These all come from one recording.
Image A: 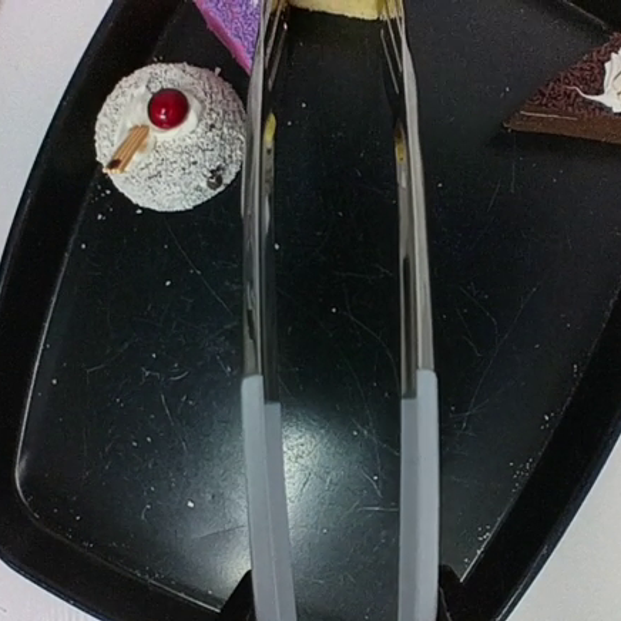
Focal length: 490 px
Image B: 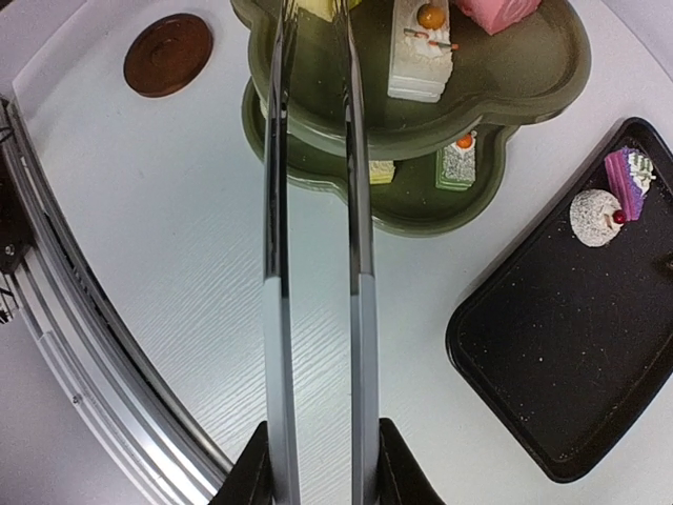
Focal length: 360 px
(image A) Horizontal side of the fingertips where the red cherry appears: left
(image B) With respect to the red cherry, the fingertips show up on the left side of the frame.
